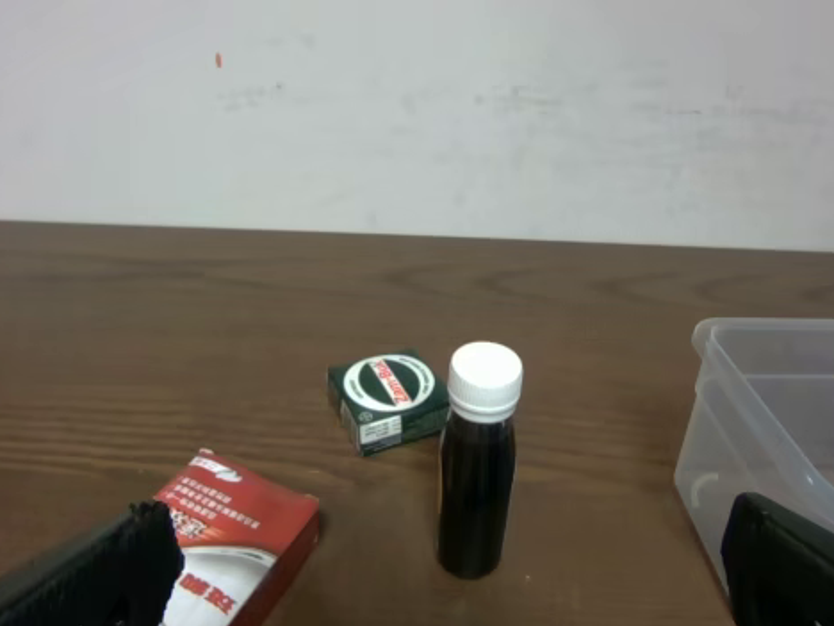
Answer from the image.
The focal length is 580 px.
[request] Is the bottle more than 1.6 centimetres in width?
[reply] Yep
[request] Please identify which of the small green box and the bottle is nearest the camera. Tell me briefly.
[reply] It's the bottle.
